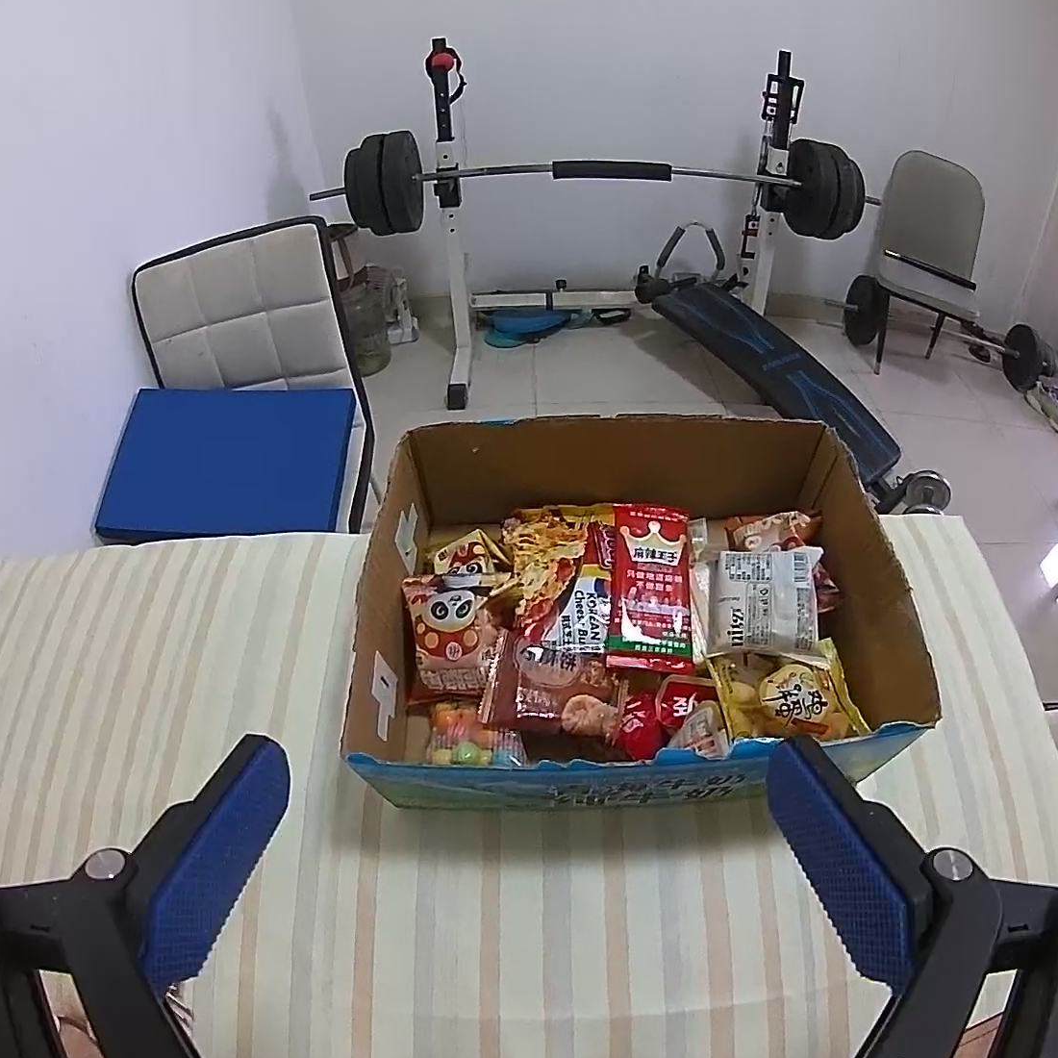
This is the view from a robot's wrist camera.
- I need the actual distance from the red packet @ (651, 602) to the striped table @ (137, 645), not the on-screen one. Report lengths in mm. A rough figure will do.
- Around 435 millimetres, point to point.
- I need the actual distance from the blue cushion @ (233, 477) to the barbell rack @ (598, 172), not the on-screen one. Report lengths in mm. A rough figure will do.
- Around 1230 millimetres, point to point.
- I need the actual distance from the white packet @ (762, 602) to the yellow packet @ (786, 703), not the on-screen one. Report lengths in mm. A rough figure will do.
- Around 74 millimetres, point to point.
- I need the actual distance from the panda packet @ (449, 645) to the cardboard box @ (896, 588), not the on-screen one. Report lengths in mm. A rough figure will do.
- Around 283 millimetres, point to point.
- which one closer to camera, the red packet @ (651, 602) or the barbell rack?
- I'd say the red packet.
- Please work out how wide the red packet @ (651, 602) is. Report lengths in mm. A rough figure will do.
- It measures about 55 millimetres.
